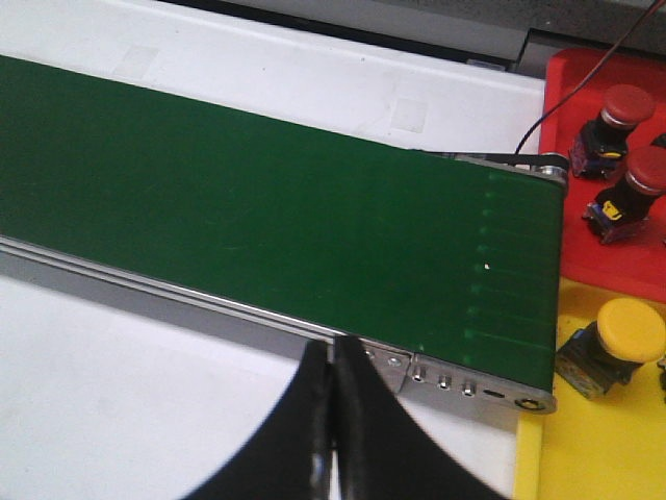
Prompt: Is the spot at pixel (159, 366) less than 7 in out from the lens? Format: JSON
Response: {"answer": false}

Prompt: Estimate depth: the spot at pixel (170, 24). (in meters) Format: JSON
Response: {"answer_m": 0.555}

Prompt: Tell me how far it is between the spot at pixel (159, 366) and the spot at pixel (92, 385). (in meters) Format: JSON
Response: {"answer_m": 0.045}

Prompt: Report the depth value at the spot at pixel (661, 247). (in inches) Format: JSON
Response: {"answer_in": 16.0}

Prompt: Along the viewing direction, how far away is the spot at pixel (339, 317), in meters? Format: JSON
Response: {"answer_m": 0.300}

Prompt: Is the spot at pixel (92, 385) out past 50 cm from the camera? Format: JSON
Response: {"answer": false}

